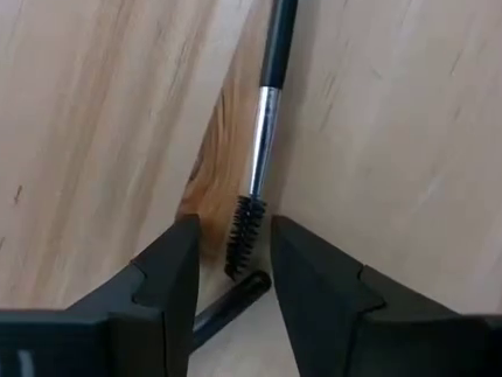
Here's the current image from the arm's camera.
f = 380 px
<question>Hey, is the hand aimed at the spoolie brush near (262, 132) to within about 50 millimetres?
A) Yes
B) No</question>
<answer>A)</answer>
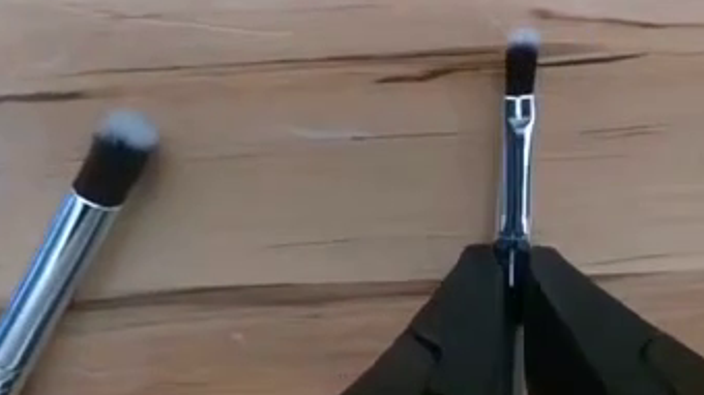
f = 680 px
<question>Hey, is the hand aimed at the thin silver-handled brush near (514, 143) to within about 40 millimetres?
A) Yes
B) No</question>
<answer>A)</answer>
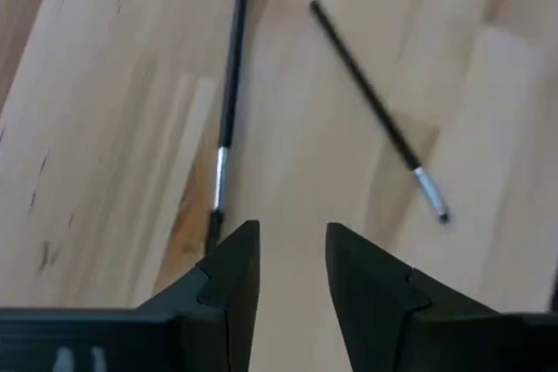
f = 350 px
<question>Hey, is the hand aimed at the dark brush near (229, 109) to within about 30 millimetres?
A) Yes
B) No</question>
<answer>B)</answer>
